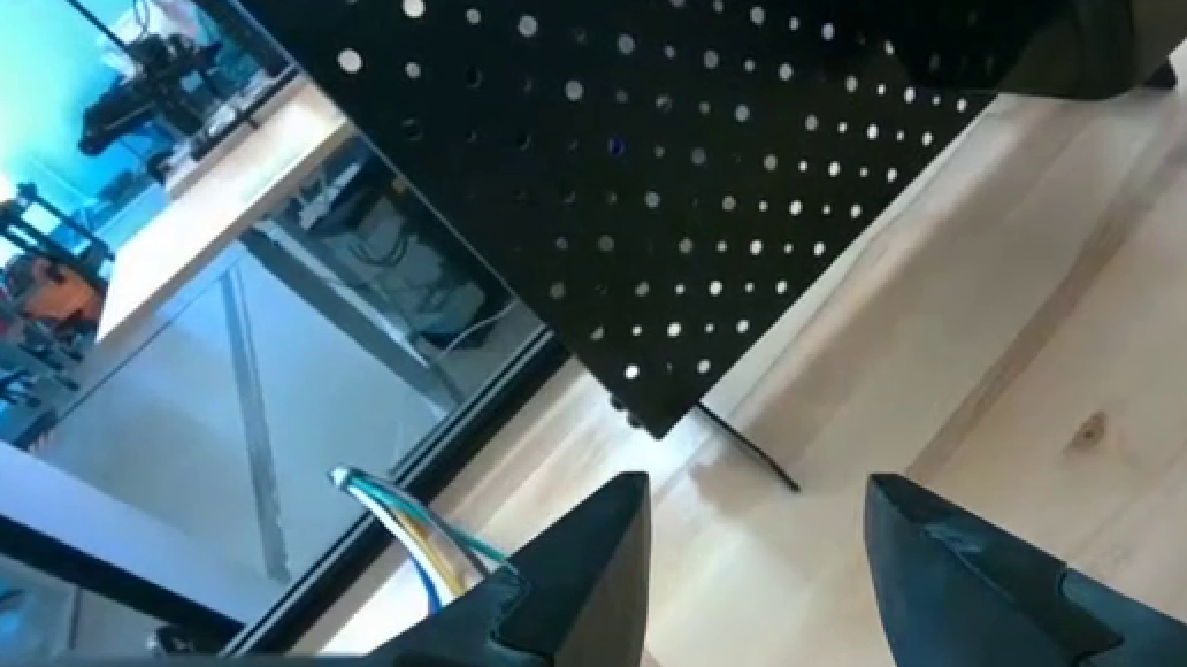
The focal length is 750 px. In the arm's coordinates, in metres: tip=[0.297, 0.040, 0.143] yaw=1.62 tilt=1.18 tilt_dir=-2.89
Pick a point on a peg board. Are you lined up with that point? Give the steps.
Peg board: at (642, 113)
Going straight down, the gripper lands: below the picture
Gap right in the picture: about -0.041 m
Gap up in the picture: about 0.195 m
Picture right, in the arm's axes = (cos(yaw), sin(yaw)) = (cos(1.62), sin(1.62)) = (-0.049, 0.999)
Picture up, in the arm's axes = (-sin(yaw), cos(yaw)) = (-0.999, -0.049)
Move = gap right * picture right + gap up * picture up = -0.041 * (-0.049, 0.999) + 0.195 * (-0.999, -0.049) = (-0.193, -0.051) m
Target = tip + move = (0.297, 0.040) + (-0.193, -0.051) = (0.104, -0.011) m
Length of the move = sqrt((-0.193)^2 + (-0.051)^2) = 0.200 m
Lined up (within 0.02 m)? 0.200 >= 0.02, so no
